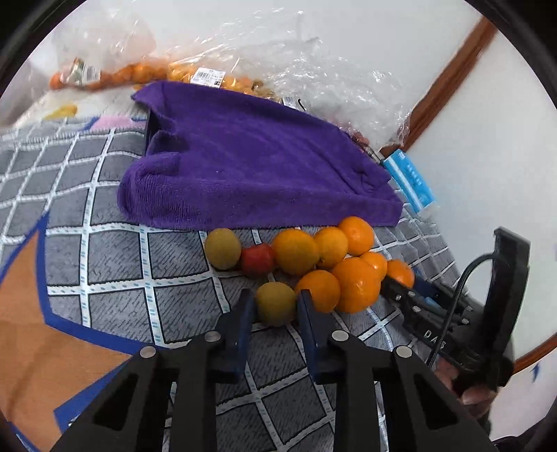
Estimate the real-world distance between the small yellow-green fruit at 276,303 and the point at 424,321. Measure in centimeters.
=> 11.4 cm
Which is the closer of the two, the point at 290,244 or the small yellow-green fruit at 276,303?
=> The small yellow-green fruit at 276,303
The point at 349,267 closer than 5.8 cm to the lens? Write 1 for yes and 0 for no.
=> 0
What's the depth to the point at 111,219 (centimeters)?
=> 10.9 cm
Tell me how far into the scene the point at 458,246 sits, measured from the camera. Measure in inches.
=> 18.6 in
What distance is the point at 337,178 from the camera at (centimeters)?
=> 28.4 cm
